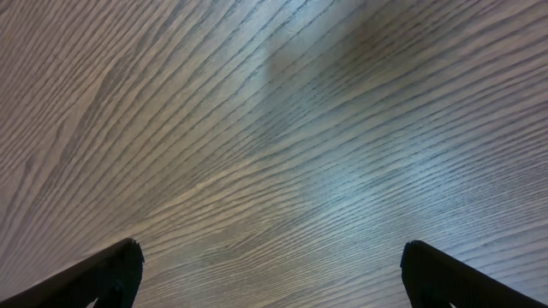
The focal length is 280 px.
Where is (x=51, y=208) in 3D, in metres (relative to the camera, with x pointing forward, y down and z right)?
(0.321, 0.065, -0.257)

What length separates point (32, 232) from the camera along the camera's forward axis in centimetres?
35.2

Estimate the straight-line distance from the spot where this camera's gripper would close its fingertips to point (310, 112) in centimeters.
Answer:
13.1

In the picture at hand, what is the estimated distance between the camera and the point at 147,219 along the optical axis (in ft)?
0.975

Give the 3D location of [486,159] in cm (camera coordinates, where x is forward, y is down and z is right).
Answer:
(19.5, 0.5, 15.3)

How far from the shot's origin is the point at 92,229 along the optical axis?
0.326 m

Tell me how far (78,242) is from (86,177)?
0.116 metres

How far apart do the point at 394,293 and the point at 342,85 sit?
21.8 cm

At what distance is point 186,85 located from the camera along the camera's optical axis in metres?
0.215

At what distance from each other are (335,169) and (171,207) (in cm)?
16.8

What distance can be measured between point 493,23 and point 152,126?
24.9 cm

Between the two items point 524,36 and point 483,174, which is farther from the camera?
point 483,174

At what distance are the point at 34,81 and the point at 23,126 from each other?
0.188ft

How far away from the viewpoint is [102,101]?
237 mm

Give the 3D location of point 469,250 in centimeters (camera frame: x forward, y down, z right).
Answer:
(23.4, 8.3, 16.9)

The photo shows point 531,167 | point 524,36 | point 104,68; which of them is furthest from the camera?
point 104,68

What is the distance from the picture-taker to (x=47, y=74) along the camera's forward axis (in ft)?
0.771

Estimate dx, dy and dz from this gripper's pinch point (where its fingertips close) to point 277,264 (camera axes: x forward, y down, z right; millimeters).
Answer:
(195, 82, 7)

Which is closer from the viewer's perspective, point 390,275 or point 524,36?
point 524,36

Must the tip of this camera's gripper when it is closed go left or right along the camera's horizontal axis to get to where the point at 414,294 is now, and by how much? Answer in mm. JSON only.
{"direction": "right", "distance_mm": 46}

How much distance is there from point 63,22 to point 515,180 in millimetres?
355

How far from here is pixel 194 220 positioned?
283mm

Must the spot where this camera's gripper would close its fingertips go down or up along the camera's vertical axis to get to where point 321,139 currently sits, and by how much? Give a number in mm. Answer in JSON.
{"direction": "up", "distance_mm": 45}

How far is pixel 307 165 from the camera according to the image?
22.7cm

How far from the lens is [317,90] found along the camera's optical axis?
0.196 meters

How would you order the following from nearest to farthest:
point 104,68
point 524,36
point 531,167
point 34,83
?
1. point 524,36
2. point 531,167
3. point 104,68
4. point 34,83
